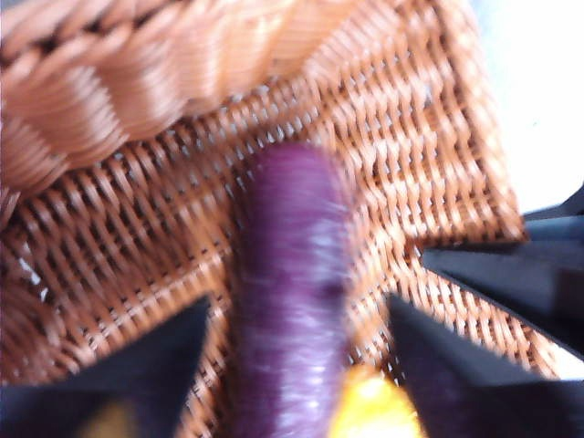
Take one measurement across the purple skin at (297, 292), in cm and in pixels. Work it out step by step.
Real size ≈ 3.4 cm
Edges: (243, 289), (343, 295)
Size in the image = √((343 − 243)² + (295 − 289)²) = 100 px
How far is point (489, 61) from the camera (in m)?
0.360
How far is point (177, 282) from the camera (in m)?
0.169
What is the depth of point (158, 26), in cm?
12.5
